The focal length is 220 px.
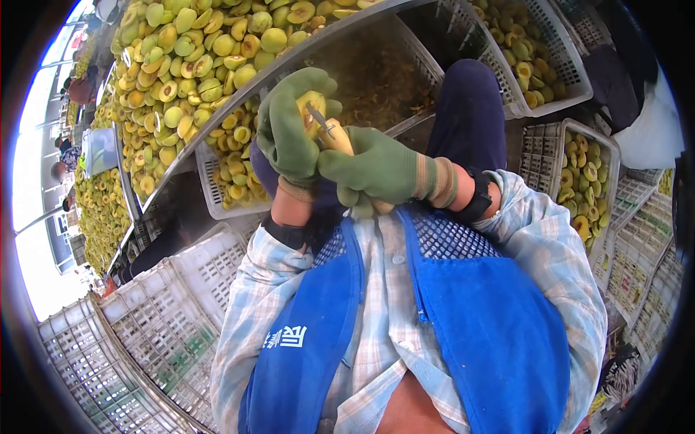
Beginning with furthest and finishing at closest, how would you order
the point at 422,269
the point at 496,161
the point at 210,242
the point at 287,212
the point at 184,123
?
the point at 210,242 > the point at 184,123 > the point at 496,161 > the point at 287,212 > the point at 422,269

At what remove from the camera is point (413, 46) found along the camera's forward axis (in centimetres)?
42.3

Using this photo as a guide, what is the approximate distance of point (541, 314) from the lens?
11.3 centimetres

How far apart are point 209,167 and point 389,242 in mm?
749

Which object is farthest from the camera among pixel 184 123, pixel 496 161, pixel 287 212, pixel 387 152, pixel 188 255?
pixel 188 255

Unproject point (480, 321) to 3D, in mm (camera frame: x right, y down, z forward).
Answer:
(96, 83, 129)

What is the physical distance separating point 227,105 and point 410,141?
57.9 cm

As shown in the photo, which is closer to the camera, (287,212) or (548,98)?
(287,212)

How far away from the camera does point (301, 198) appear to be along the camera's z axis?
0.830 feet

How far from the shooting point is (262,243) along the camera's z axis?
0.902 feet

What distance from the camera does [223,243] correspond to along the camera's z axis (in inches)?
24.29

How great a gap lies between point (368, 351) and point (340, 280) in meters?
0.08

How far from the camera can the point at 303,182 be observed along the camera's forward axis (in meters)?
0.25

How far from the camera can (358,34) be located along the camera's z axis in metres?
0.56

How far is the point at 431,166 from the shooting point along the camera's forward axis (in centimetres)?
20.8

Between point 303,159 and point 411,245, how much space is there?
127 millimetres

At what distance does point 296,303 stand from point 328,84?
222mm

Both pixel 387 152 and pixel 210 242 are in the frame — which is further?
pixel 210 242

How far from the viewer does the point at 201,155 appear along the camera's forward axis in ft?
2.11

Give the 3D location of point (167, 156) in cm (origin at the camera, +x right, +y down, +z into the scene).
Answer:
(-54.0, -15.4, 47.4)

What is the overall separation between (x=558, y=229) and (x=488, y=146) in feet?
0.61

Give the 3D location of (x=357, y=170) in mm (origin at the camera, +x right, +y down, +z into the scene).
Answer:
(6, -34, 199)

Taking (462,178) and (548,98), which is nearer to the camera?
(462,178)
